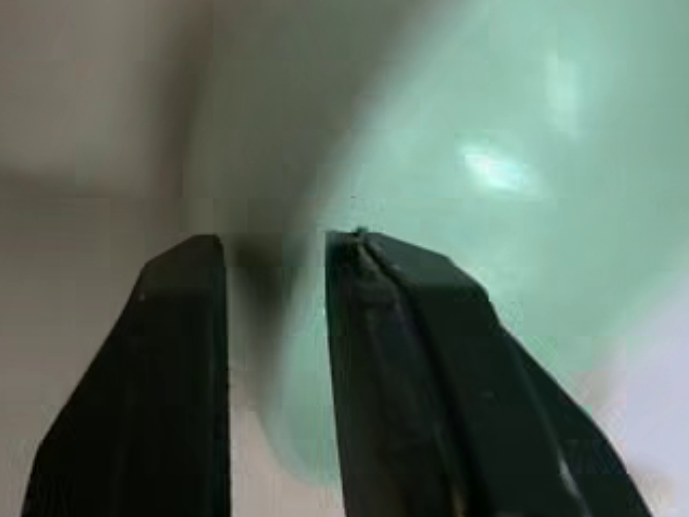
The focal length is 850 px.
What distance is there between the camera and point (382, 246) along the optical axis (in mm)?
85

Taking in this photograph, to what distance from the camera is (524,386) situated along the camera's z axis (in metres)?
0.070

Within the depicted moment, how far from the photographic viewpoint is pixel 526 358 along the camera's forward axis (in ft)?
0.251

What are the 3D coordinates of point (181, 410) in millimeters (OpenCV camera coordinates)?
(-13, 12, 66)

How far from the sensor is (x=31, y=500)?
0.063 meters

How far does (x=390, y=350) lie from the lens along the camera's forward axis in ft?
0.240

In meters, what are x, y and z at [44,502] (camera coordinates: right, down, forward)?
(-0.022, 0.018, 0.063)

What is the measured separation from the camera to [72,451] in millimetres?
65

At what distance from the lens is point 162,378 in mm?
68

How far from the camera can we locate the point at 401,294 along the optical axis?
0.078 m

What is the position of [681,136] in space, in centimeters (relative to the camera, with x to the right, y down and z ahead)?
(6.7, -2.5, 18.1)

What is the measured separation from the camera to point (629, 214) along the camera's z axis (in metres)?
0.188
